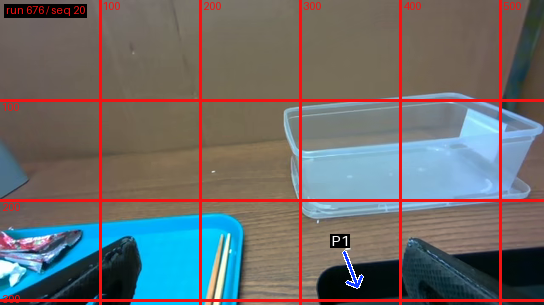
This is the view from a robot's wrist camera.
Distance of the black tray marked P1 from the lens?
Looks like 10.2 inches.
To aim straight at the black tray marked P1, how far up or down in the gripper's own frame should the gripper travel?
Just 6.1 inches down.
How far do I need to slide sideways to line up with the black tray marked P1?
I'd say 3.3 inches right.
